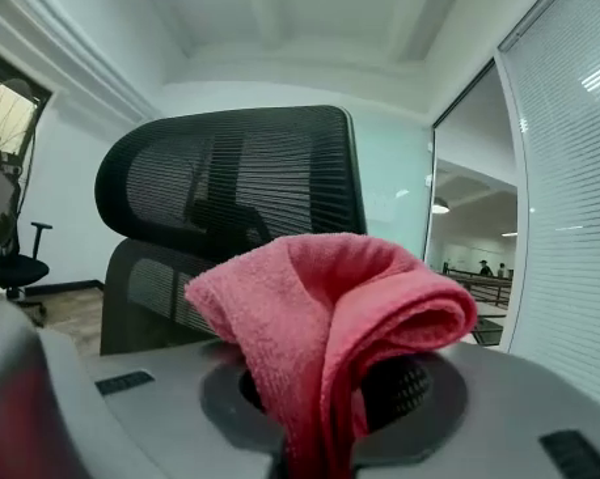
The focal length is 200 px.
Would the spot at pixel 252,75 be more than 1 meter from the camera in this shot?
Yep

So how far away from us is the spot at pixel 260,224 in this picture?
Close to 0.19 meters.

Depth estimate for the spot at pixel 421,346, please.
Estimated at 0.06 meters.

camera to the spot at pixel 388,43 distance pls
The spot at pixel 388,43 sits about 1.49 meters away.

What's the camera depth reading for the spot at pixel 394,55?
1.56 meters or so.

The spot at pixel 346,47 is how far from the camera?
Looks like 1.67 meters.

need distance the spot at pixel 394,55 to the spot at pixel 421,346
The distance is about 2.82 meters.

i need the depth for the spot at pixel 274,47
Roughly 1.77 meters.

